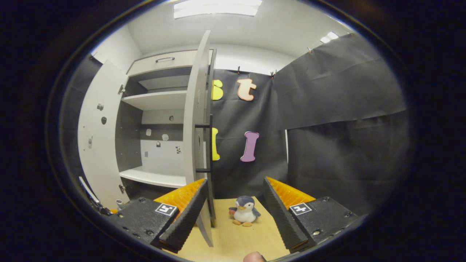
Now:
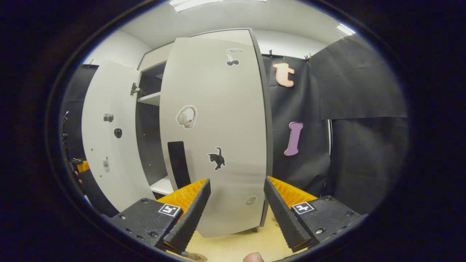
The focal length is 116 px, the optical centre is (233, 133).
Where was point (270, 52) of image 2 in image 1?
[238, 68]
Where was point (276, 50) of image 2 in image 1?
[244, 67]
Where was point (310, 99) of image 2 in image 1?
[268, 111]
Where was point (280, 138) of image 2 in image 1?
[237, 145]
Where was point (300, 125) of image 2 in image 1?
[256, 134]
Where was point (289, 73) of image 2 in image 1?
[250, 88]
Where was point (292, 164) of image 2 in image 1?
[250, 170]
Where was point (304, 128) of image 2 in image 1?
[261, 138]
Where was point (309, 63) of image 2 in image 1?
[273, 79]
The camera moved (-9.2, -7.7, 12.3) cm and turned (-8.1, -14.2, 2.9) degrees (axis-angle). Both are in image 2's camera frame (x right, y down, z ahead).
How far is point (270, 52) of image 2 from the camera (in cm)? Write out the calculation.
In image 1: (238, 68)
Lens distortion: too large to triangulate
Estimated depth ≈ 84.5 cm
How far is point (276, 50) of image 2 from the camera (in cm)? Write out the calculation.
In image 1: (244, 67)
Lens distortion: too large to triangulate
Estimated depth ≈ 85.1 cm
